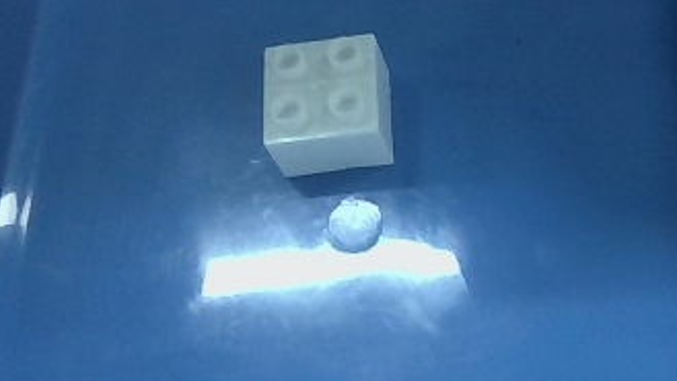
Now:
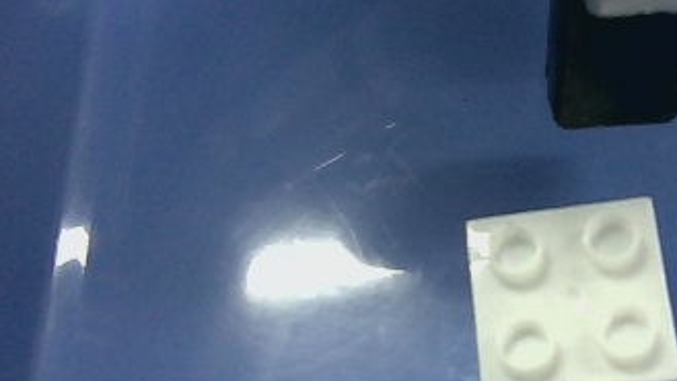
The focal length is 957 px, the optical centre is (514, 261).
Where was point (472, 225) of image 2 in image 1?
[267, 50]
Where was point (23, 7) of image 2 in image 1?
out of view
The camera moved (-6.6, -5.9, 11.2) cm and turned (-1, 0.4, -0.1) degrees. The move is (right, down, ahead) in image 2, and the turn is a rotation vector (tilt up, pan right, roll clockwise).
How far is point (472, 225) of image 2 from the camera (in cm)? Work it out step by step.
Match in image 1: (267, 50)
Lens distortion: small
Corrected for the turn = (267, 50) rotated by (1, -0.4, 0.1) degrees = (259, 32)
Disparity in x = 259 − 472 = -213 px
Pixels from centre = 259 − 514 = -255 px
Depth = (focal length × move right − pixels from centre × move ahead) ÷ disparity = (957 × (-6.6) − (-255) × 11.2) ÷ (-213) = (-6316.2 − (-2856)) ÷ (-213) = -3460.2 ÷ (-213) = 16.2 cm
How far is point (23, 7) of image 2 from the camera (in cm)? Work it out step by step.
Match in image 1: out of view, so can't triangulate
Estimated depth ≈ 19.6 cm
